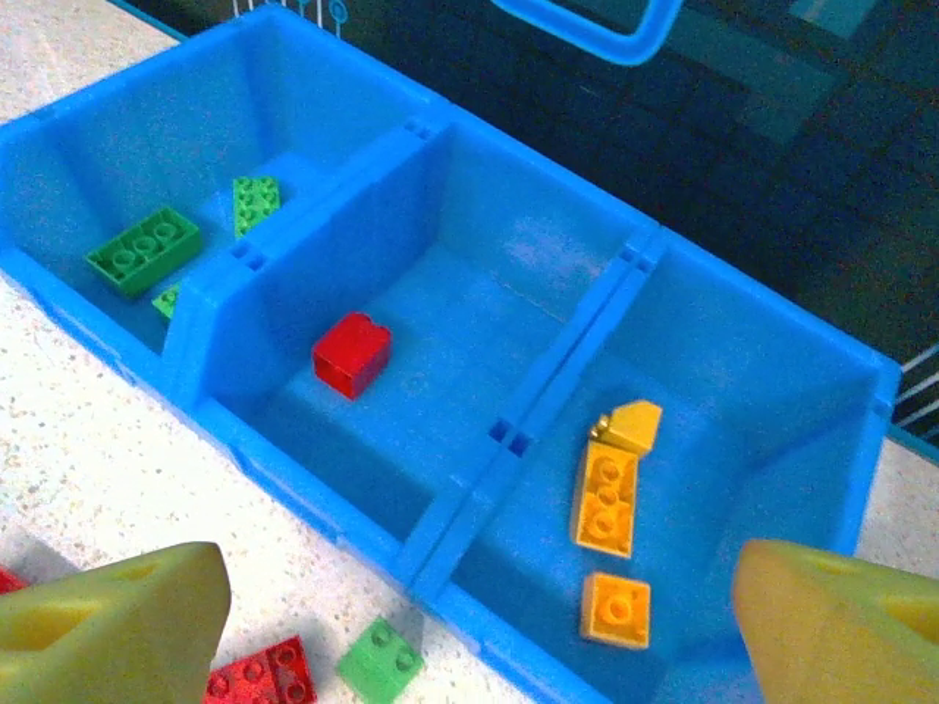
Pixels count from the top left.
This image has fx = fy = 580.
Relative to the green brick seen at (162, 242), is the blue tray seen at (543, 307) on the left or the right in the image? right
Would moving the gripper ahead by 10 cm carry its fingertips past the green brick seen at (162, 242)? Return a boolean. false
Suppose the gripper extends 20 cm forward. Do the fingertips end up short of the point level with the blue tray seen at (543, 307)? Return a boolean. true
